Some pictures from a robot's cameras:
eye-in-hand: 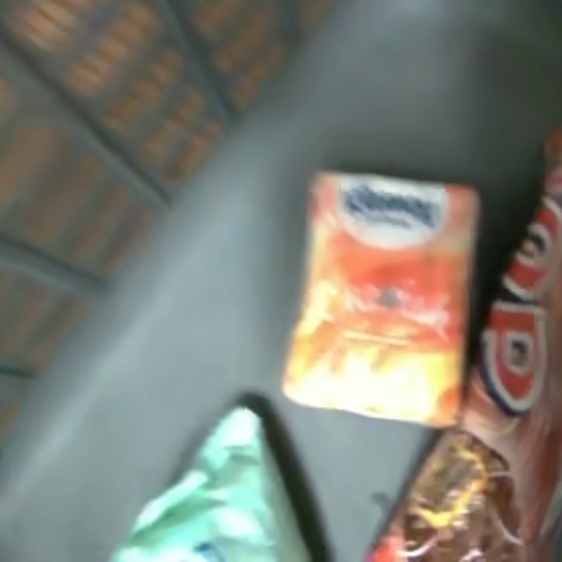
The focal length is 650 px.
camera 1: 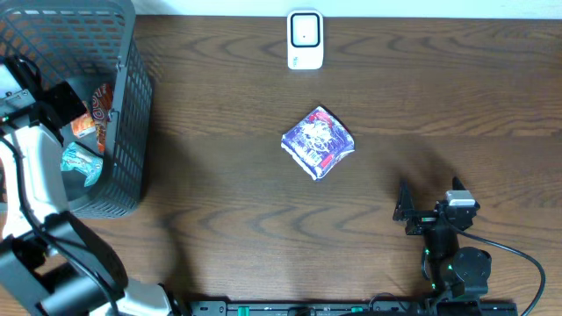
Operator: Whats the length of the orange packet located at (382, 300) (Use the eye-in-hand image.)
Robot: 0.075 metres
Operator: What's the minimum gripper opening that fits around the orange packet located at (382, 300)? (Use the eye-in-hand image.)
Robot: 0.051 metres
